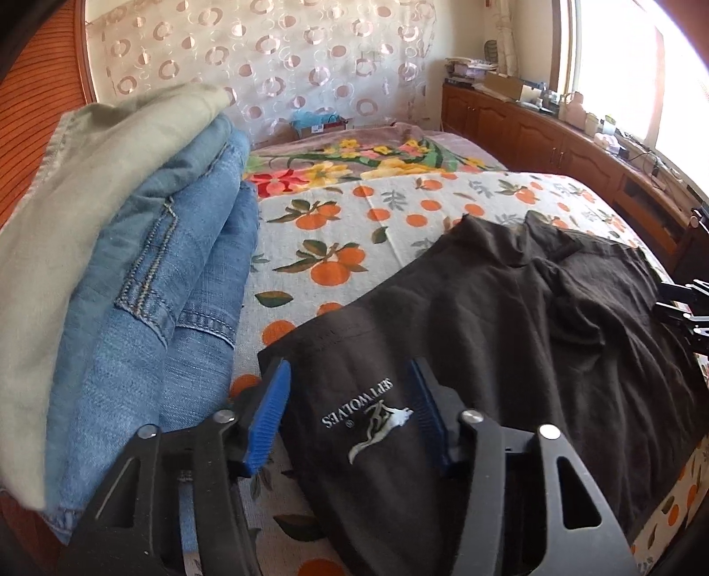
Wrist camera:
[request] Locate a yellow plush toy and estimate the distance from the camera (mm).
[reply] not found
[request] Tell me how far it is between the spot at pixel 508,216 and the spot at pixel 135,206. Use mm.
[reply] 286 millimeters
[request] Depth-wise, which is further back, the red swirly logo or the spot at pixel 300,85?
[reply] no red swirly logo visible
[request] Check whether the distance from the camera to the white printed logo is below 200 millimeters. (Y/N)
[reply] Y
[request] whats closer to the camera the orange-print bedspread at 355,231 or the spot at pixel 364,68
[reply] the orange-print bedspread at 355,231
